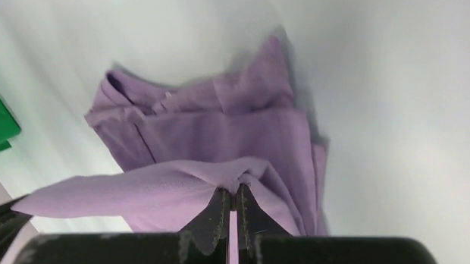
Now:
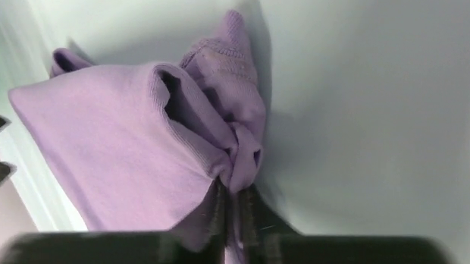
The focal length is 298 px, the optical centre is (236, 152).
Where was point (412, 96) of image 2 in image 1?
[307, 32]
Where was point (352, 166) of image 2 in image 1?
[293, 84]
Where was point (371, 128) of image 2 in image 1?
[294, 57]
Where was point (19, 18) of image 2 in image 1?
[39, 72]
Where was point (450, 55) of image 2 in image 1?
[315, 5]
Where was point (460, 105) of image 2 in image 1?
[328, 28]
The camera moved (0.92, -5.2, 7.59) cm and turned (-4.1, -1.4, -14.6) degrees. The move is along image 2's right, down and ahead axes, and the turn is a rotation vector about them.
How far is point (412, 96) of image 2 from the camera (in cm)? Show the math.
Match in image 1: (307, 32)
Lens distortion: small
Corrected for the turn = (307, 32) rotated by (4.1, 1.4, 14.6) degrees = (349, 30)
Shift in y = 30 - 96 = -66 px
Pixels from centre = 30 - 152 = -122 px
Depth = (focal length · move down - pixels from centre · move ahead) / shift = (298 · (-5.2) - (-122) · 7.59) / (-66) = (-1549.6 - (-925.98)) / (-66) = -623.62 / (-66) = 9.4 cm
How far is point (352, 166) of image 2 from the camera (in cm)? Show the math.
Match in image 1: (293, 84)
Lens distortion: small
Corrected for the turn = (293, 84) rotated by (4.1, 1.4, 14.6) degrees = (320, 79)
Shift in y = 79 - 166 = -87 px
Pixels from centre = 79 - 152 = -73 px
Depth = (focal length · move down - pixels from centre · move ahead) / shift = (298 · (-5.2) - (-73) · 7.59) / (-87) = (-1549.6 - (-554.07)) / (-87) = -995.53 / (-87) = 11.4 cm
